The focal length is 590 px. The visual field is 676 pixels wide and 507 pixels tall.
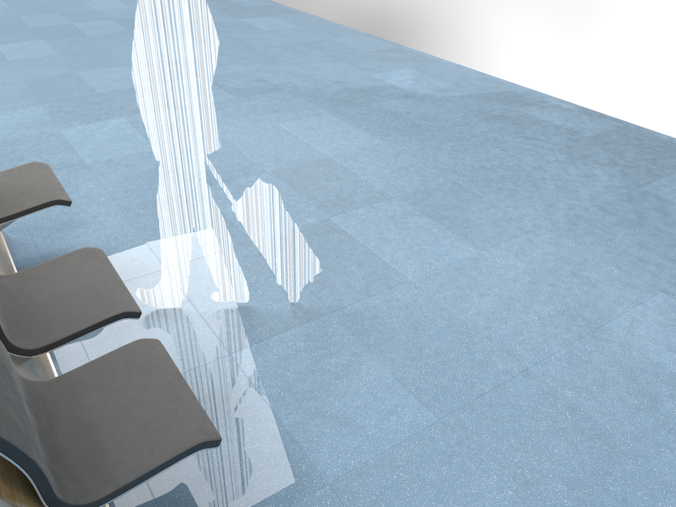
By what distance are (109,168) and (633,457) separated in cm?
340

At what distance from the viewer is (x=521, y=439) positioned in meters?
2.10

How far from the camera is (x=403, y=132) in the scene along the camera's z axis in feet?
15.0

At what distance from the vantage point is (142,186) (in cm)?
369

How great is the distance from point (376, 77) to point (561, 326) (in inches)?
151

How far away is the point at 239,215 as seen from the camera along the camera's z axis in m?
2.45

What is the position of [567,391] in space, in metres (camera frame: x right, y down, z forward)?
(0.90, 0.54, 2.30)

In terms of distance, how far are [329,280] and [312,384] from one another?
0.70 meters

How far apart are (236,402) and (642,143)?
152 inches

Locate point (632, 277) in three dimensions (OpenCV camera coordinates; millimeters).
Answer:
(1500, 123, 2979)

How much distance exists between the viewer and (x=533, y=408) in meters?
2.23

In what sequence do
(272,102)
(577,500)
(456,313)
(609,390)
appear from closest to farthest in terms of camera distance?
1. (577,500)
2. (609,390)
3. (456,313)
4. (272,102)

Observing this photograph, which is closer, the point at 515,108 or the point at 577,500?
the point at 577,500

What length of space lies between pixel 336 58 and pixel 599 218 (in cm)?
380

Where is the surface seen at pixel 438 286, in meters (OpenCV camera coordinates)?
(0.49, 0.16, 2.87)

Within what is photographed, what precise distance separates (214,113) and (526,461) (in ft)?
5.52

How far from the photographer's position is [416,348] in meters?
2.49

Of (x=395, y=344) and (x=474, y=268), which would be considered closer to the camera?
(x=395, y=344)

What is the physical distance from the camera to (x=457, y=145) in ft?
14.4

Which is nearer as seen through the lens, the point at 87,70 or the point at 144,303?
the point at 144,303

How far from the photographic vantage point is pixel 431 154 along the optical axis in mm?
4228

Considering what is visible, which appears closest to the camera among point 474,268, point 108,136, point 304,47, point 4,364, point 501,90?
point 4,364

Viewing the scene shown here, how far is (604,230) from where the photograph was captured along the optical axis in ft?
11.1
